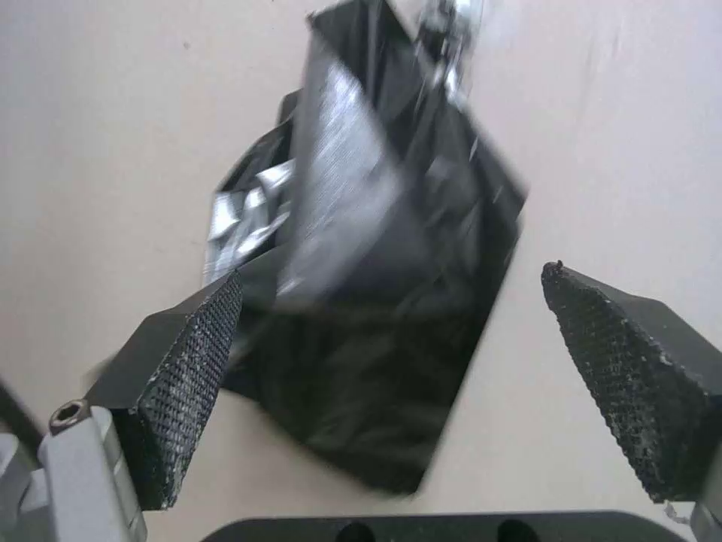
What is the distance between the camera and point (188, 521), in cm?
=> I'd estimate 58.7 centimeters.
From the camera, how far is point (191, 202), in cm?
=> Looks like 52.1 centimeters.
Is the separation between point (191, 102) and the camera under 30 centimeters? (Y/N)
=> N
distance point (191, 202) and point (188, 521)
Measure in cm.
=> Looks like 38.4 centimeters.
